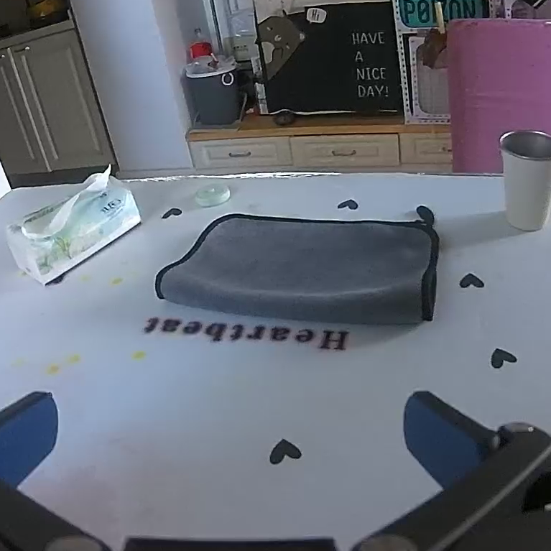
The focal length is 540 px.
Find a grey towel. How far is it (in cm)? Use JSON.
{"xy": [249, 266], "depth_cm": 62.1}
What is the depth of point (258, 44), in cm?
225.5
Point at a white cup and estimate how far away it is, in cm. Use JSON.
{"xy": [532, 175], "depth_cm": 54.0}
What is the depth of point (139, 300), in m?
0.632
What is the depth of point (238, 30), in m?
2.617
